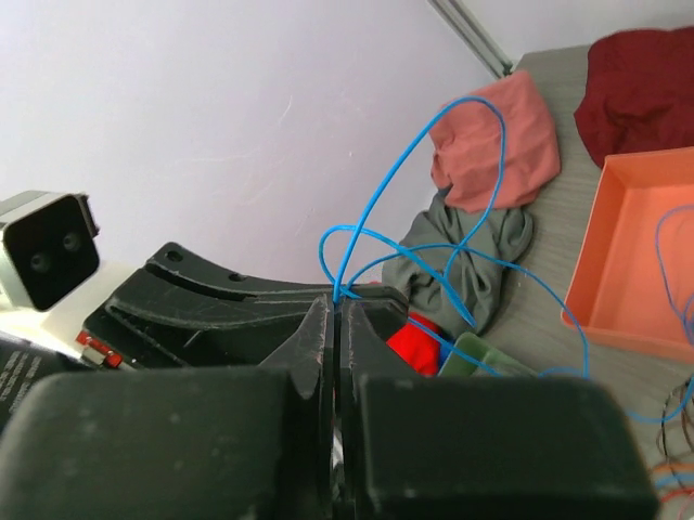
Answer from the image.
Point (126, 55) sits 55.7 centimeters from the camera.
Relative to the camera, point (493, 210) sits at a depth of 58.9 centimeters.
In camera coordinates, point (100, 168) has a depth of 58.4 centimeters.
